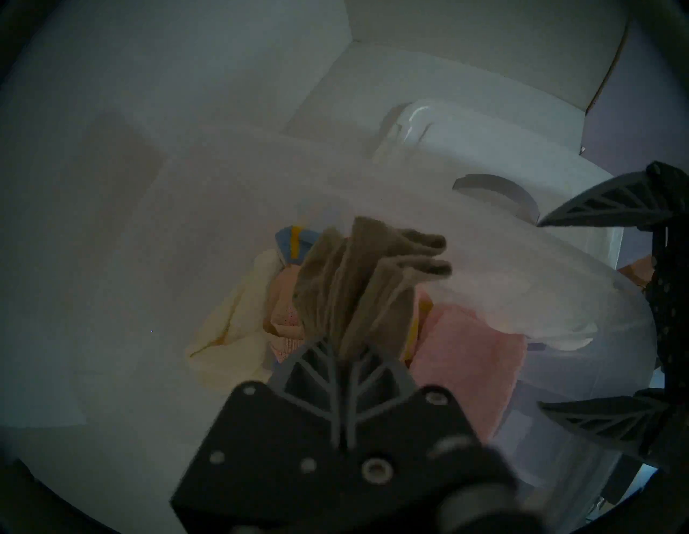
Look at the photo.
Judging by eye, pixel column 157, row 39 is 237 millimeters from the camera.
Comparing how far pixel column 137, row 117 and pixel column 115, row 460 are from the camera, the nearer is pixel column 137, row 117.
Of pixel column 106, row 290 and pixel column 329, row 57, the more distant from the viewpoint is pixel column 329, row 57.
Pixel column 456, row 431 is at a depth of 54 millimeters.
The estimated distance from pixel column 137, row 117 to pixel column 115, row 460 is 531 millimeters.
